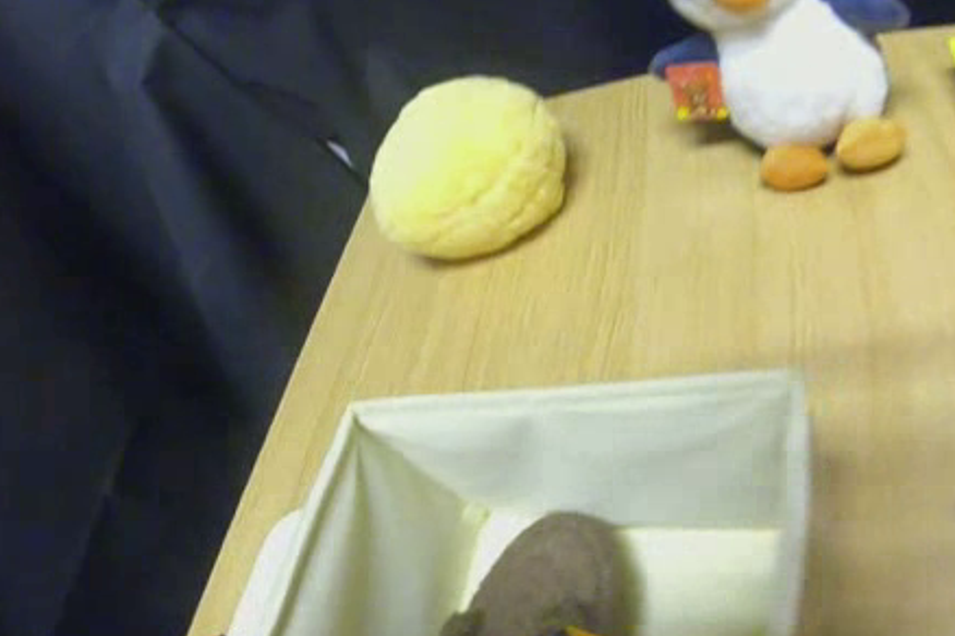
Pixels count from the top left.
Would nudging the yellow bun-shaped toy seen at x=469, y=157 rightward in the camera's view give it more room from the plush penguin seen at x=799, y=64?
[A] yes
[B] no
B

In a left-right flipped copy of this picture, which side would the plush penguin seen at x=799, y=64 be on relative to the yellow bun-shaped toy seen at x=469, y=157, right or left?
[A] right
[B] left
B

